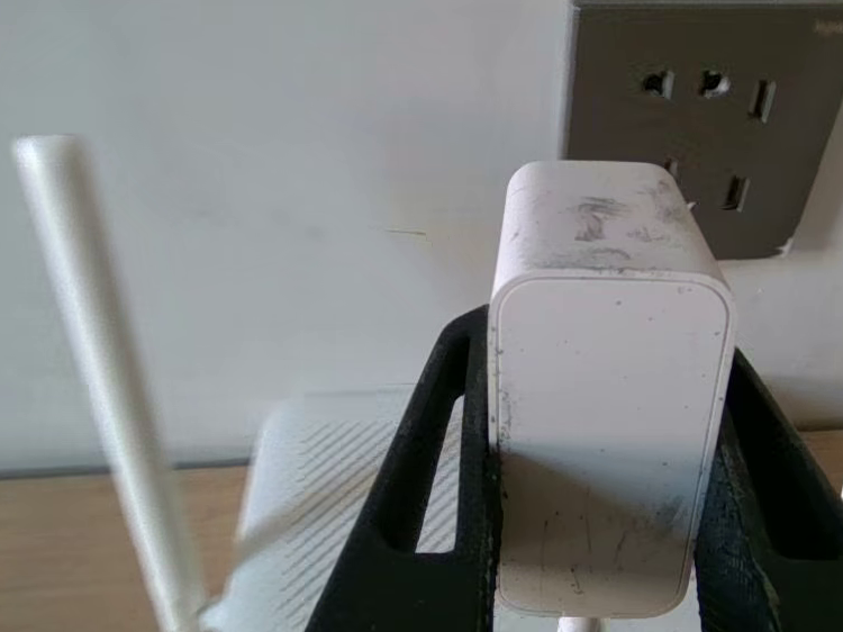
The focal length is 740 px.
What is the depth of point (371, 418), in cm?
31.1
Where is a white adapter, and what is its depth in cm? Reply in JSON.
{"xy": [609, 424], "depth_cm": 9.5}
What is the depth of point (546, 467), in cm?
9.9
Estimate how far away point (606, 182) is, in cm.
11.3
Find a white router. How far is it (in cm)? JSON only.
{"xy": [328, 515], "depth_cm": 27.7}
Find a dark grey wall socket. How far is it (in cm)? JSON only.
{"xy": [715, 120], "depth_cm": 24.0}
